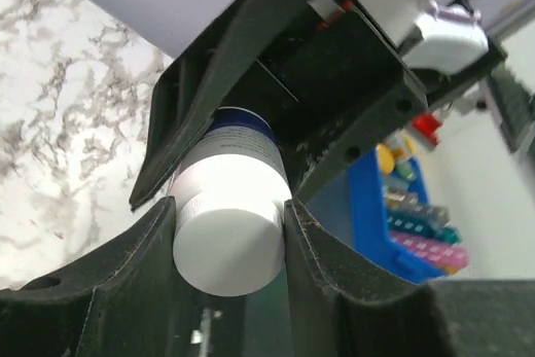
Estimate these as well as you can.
What's the straight-line gap from fingertip to the white pill bottle at pixel x=229, y=188?
1.7 cm

How far are the fingers' ends from the white cap at pixel x=229, y=250?
1.9 cm

remaining end effector advance to the blue label at pixel x=227, y=116?
5.4 cm

Sideways distance, fingertips to the blue label at pixel x=227, y=116?
left 0.4 cm

